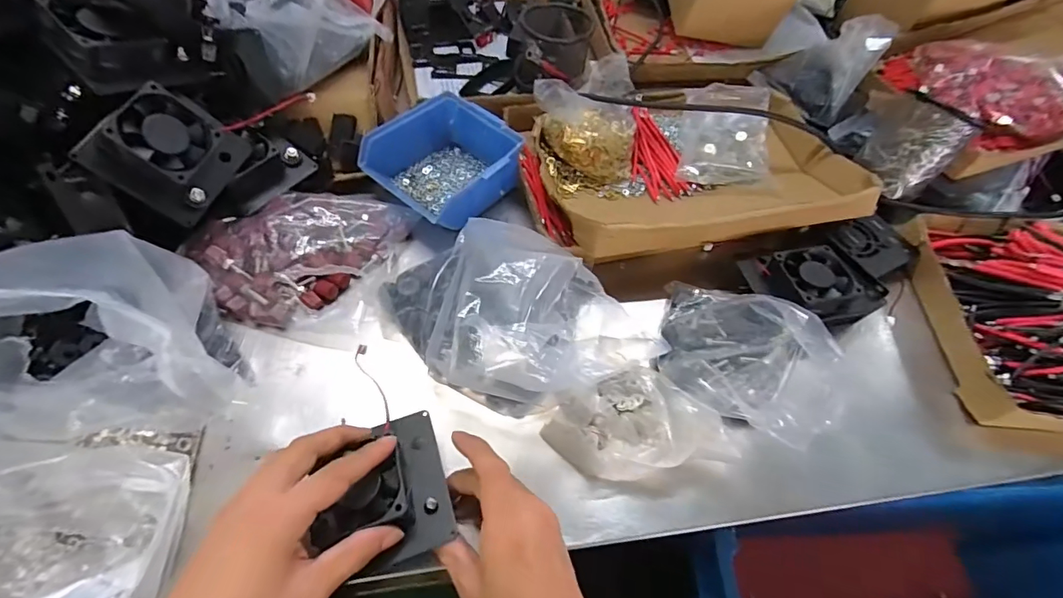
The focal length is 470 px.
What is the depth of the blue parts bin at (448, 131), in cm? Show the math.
Edges: (395, 116), (504, 196)
Real span: about 14.5 cm
Apparent span = sqrt((504 - 395)^2 + (196 - 116)^2) = 135 px
Distance from the camera = focal length * real span / apparent span = 470 * 14.5 / 135 = 50.5 cm
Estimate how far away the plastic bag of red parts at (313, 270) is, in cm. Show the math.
Edges: (179, 248), (400, 248)
Real span: about 20.8 cm
Apparent span = 400 - 179 = 221 px
Distance from the camera = focal length * real span / apparent span = 470 * 20.8 / 221 = 44.2 cm
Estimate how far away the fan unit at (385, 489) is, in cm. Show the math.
Edges: (306, 541), (451, 500)
Real span: about 10.2 cm
Apparent span = sqrt((451 - 306)^2 + (541 - 500)^2) = 151 px
Distance from the camera = focal length * real span / apparent span = 470 * 10.2 / 151 = 31.7 cm
